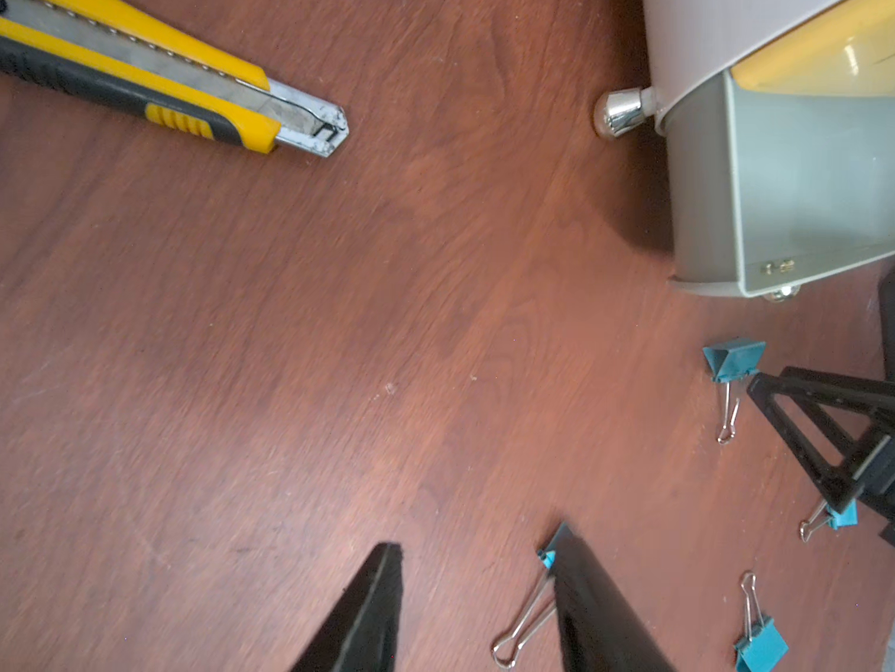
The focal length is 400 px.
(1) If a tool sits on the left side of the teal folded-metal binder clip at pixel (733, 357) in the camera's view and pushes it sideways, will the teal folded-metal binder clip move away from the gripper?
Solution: yes
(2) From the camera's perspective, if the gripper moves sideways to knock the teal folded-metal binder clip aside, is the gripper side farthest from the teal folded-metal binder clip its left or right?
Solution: left
